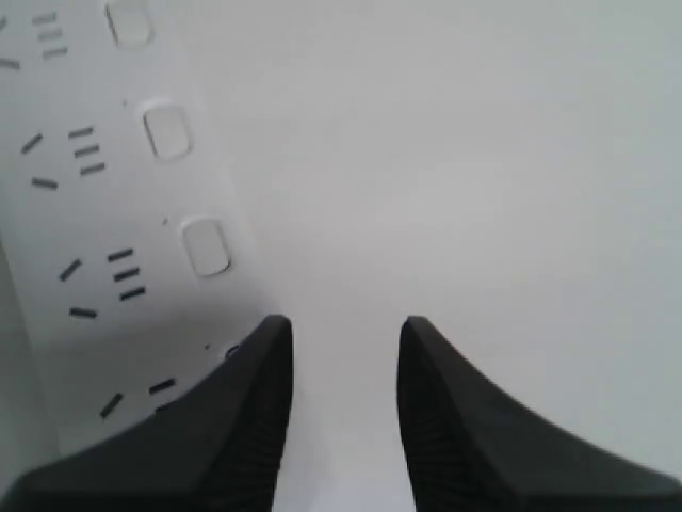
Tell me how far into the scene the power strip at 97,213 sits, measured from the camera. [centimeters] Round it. 17cm
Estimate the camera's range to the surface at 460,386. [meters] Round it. 0.08m
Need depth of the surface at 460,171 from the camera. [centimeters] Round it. 24cm
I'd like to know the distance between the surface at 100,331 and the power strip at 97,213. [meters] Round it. 0.04m
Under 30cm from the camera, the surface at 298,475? yes
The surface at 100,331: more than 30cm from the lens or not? no
